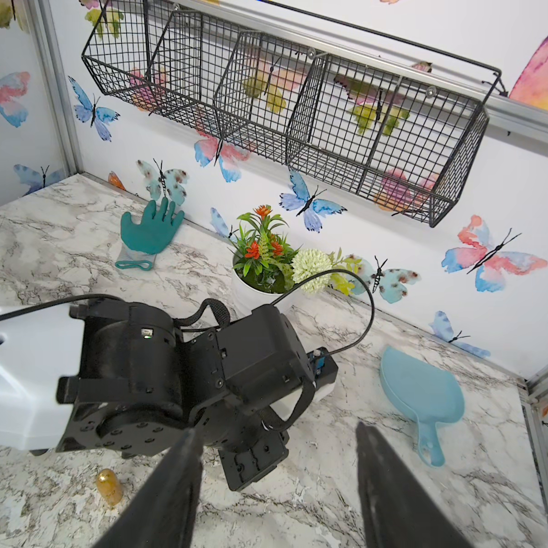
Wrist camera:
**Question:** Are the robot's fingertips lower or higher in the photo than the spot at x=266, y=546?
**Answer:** higher

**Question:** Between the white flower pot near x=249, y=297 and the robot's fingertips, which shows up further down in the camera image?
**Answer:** the robot's fingertips

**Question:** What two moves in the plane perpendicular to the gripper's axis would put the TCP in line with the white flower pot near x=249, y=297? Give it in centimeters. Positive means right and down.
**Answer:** (-3.8, 16.6)

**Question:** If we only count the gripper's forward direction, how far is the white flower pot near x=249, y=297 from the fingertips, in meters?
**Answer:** 0.359

